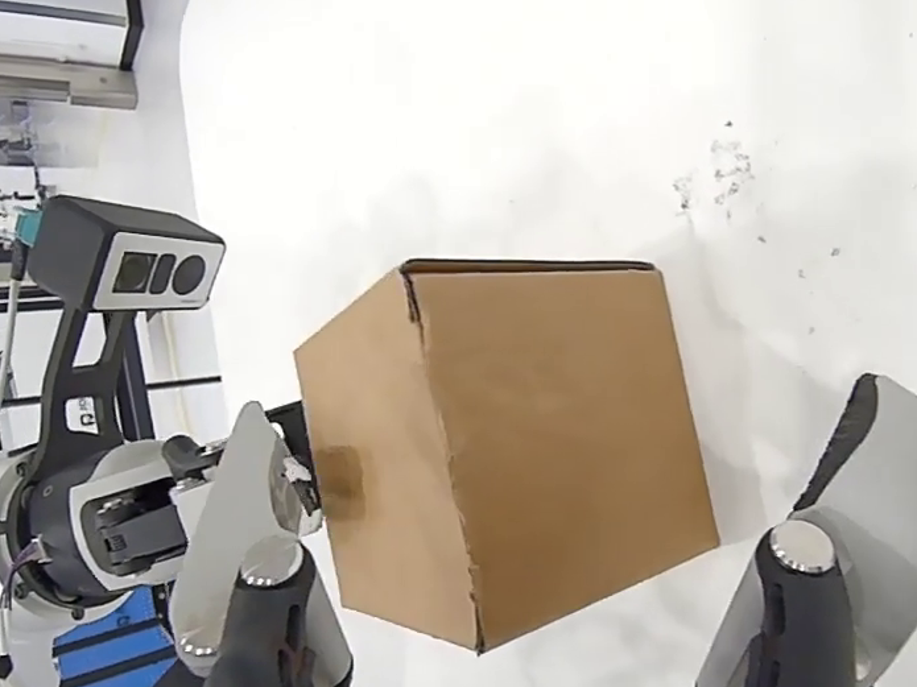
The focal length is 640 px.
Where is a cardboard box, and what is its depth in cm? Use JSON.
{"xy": [500, 417], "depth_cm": 14.5}
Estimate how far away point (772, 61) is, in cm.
14.6
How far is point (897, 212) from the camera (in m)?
0.13
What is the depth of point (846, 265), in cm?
14.0
